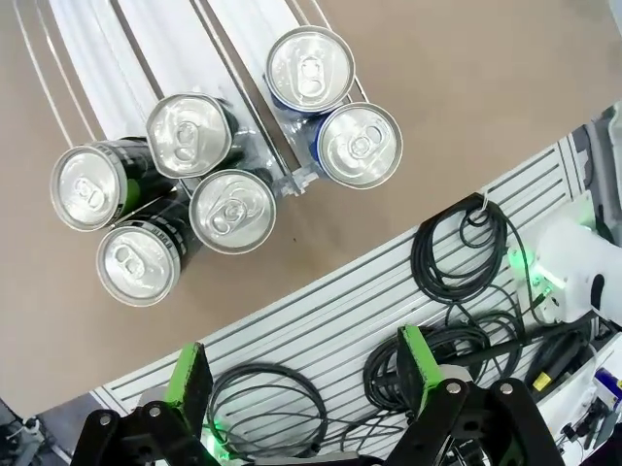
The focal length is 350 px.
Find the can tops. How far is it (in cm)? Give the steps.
Position in the image: (232, 209)
Edge pixels: (190, 211), (275, 211)
Apparent span = 275 − 190 = 85 px
Actual span ≈ 5.1 cm
Distance = focal length × actual span ÷ apparent span = 350 × 5.1 ÷ 85 = 21.0 cm
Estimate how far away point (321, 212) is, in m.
0.353
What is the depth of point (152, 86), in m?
0.293
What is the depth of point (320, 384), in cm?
59.0
